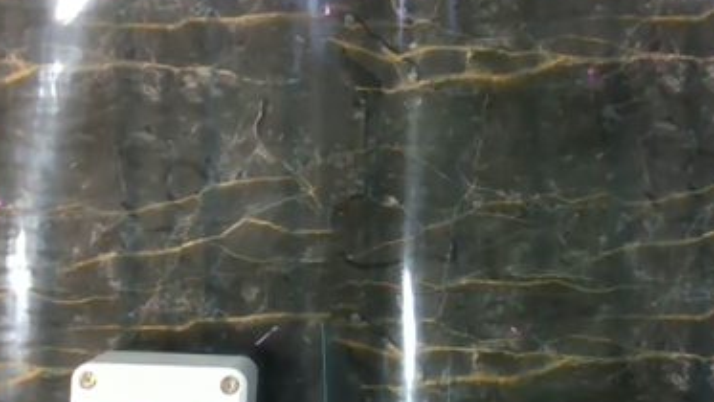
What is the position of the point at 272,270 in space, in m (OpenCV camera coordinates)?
(-0.041, 0.034, 0.420)

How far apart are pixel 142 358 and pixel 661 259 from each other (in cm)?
24.8

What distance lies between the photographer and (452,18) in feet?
1.382

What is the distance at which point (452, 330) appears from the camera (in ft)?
1.363

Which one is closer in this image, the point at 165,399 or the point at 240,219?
the point at 165,399

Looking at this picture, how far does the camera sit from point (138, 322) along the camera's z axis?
1.380 ft

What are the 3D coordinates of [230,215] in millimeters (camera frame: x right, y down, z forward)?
(-61, 7, 421)

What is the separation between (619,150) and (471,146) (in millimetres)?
72

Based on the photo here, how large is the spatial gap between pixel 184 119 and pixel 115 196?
5.0 cm

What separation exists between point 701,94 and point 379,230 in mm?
170

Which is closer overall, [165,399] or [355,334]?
[165,399]

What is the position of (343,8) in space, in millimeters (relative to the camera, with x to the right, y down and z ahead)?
(-6, -93, 422)

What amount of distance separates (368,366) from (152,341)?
0.346 feet

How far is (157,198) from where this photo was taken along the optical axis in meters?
0.422

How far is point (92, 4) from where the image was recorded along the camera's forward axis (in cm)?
42.4

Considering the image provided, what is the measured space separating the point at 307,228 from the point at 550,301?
0.123 m

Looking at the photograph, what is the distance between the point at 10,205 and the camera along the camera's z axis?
0.423 metres

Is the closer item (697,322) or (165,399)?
(165,399)

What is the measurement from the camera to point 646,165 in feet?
1.378

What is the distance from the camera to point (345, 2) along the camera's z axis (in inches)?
16.63

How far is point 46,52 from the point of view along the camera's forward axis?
1.391ft
